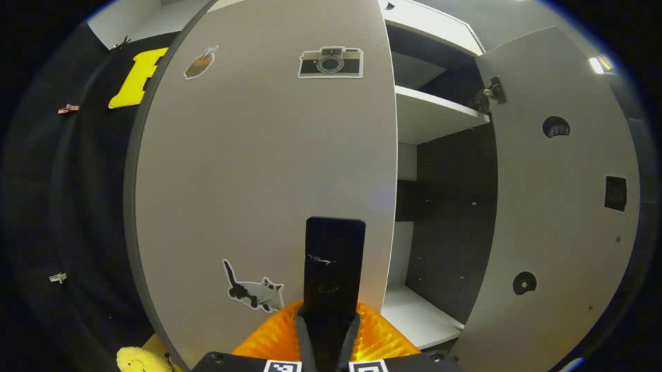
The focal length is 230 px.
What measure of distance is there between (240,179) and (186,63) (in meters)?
0.135

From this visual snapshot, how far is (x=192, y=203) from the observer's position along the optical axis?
0.440 ft

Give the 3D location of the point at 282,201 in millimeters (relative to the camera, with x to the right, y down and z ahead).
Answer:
(-33, 12, 147)

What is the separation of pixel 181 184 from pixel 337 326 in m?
0.145

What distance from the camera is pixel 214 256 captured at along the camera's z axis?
0.445 feet

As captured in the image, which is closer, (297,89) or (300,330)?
(300,330)

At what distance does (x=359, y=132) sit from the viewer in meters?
0.155

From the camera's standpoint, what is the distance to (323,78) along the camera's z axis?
157 millimetres

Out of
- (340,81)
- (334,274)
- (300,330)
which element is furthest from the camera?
(340,81)

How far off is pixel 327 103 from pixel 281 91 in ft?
0.119

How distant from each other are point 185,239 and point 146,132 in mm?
103

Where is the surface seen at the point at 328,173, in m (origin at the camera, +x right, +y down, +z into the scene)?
(-0.002, -0.010, 0.153)

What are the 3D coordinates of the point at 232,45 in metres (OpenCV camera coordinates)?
(-0.084, -0.143, 0.143)

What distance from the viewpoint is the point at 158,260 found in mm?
125

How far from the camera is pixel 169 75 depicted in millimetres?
130

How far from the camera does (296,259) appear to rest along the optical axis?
14.7 centimetres

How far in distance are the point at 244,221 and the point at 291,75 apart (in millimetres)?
131

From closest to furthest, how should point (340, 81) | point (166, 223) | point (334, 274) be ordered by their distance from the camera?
point (334, 274)
point (166, 223)
point (340, 81)

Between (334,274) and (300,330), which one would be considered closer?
(300,330)

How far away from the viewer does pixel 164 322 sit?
120mm

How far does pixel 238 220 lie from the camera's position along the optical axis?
0.461ft

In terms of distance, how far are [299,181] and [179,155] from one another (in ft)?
0.306

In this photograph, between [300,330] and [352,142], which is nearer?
[300,330]
